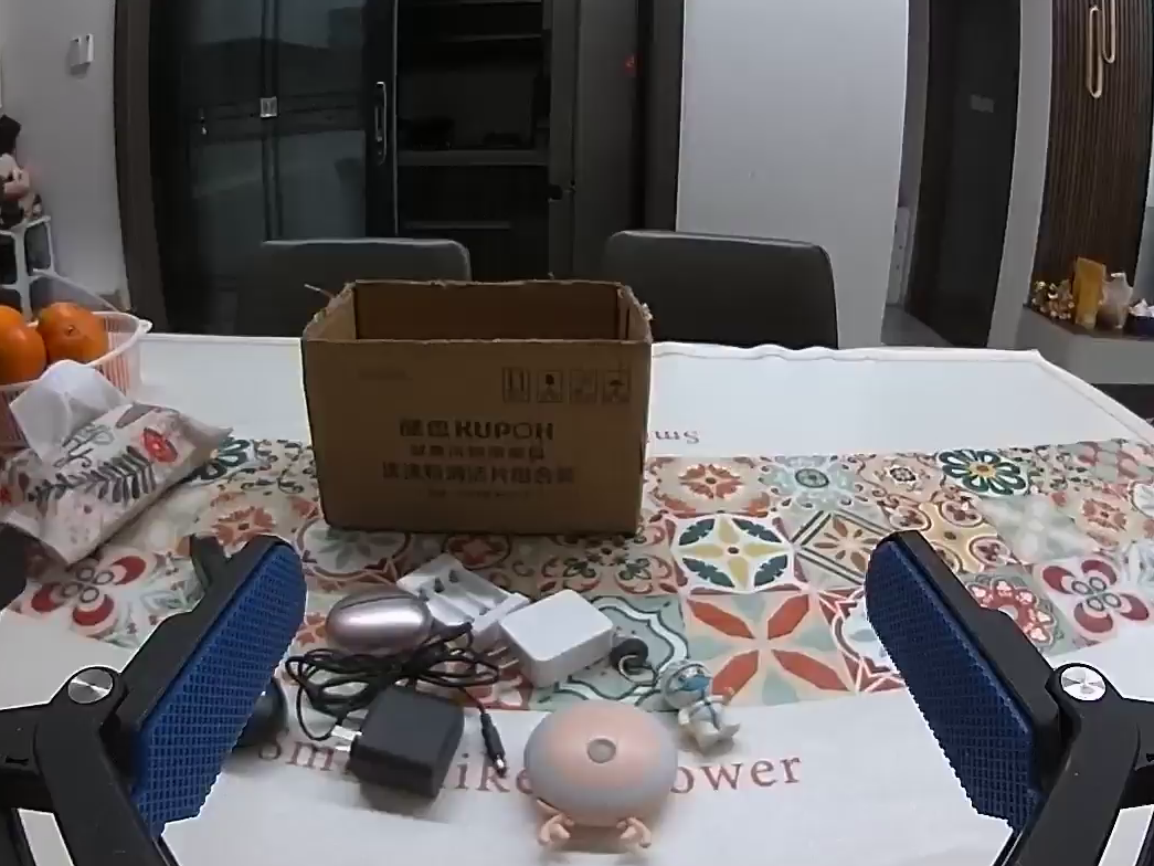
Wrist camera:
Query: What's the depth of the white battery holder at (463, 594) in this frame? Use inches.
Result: 15.9
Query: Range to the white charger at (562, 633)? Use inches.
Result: 13.9
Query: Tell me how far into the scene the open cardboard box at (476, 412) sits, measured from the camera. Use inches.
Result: 17.0
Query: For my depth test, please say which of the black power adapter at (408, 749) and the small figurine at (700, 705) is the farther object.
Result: small figurine
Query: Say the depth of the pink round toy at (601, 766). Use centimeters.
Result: 25.6
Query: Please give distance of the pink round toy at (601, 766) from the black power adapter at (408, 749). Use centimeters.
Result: 8.8
